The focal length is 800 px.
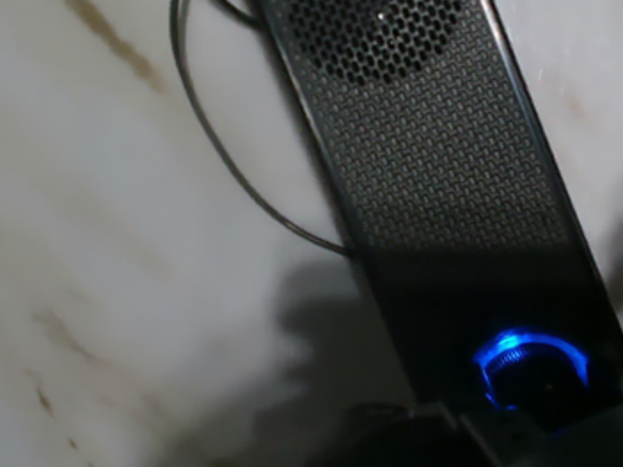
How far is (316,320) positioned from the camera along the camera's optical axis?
0.932 feet

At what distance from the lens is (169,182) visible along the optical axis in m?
0.285

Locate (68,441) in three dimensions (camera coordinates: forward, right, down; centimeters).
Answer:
(29.7, -8.1, 6.9)

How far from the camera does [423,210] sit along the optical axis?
0.700ft

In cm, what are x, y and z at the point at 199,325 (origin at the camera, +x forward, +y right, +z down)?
(28.8, -3.8, 3.0)

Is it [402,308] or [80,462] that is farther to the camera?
[80,462]

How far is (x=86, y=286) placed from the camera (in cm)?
29.1

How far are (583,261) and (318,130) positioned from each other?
75 millimetres

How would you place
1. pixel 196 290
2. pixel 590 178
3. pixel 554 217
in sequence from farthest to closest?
pixel 196 290
pixel 590 178
pixel 554 217

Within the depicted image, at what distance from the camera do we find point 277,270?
28.4cm

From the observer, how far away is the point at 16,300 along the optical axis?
0.966 feet

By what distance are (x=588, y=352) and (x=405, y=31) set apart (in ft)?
0.307

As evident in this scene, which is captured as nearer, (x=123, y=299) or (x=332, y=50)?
(x=332, y=50)

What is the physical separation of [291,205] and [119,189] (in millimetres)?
56

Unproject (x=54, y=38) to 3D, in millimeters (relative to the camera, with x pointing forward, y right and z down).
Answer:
(285, -83, -63)

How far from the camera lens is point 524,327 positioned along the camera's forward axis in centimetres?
21.5

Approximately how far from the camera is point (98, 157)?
287mm

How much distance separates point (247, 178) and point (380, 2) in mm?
91

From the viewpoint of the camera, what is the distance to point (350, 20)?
21.3 cm

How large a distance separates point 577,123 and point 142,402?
0.554 feet

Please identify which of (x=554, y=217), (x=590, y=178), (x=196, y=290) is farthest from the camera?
(x=196, y=290)

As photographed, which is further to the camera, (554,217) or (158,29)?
(158,29)

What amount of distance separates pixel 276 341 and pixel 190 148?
0.069m
